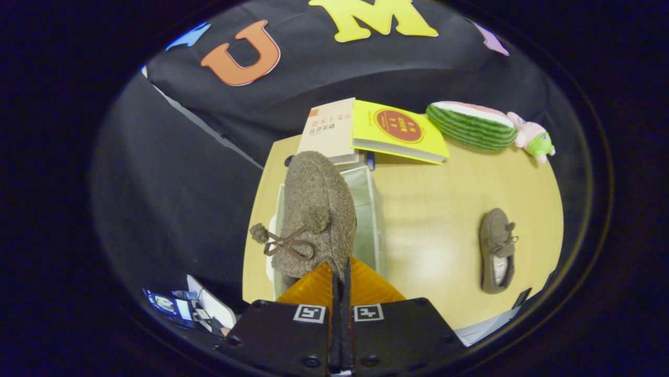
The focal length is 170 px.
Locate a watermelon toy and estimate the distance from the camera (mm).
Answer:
[470,125], 304 mm

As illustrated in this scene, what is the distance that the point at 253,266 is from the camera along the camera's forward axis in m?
0.451

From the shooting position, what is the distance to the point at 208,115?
1.909 feet

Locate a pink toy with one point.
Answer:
[533,137]

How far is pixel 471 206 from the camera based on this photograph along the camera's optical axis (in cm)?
32.0

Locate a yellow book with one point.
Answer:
(400, 131)

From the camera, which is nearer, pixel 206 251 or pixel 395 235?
pixel 395 235

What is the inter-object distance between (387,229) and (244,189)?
0.835 m

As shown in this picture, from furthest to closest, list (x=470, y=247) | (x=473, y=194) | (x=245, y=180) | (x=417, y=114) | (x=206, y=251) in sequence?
(x=245, y=180) → (x=206, y=251) → (x=417, y=114) → (x=473, y=194) → (x=470, y=247)

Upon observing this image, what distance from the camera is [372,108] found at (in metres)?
0.410

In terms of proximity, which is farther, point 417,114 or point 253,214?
point 253,214

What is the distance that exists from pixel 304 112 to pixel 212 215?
747 mm

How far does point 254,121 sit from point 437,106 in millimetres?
756

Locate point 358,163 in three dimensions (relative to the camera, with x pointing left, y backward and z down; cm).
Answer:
(-4.8, -40.7, -7.7)

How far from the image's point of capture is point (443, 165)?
40.2 cm

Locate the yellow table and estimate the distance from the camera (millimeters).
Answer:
[444, 209], 345 millimeters

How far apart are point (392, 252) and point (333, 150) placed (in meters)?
0.308

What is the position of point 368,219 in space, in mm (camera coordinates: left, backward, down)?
(-70, -401, 80)

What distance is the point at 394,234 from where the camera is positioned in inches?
14.15

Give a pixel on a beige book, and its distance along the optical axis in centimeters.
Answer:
(328, 130), 44.7 centimeters

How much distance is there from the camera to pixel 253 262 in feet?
1.501

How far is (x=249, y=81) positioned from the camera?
1.494 feet
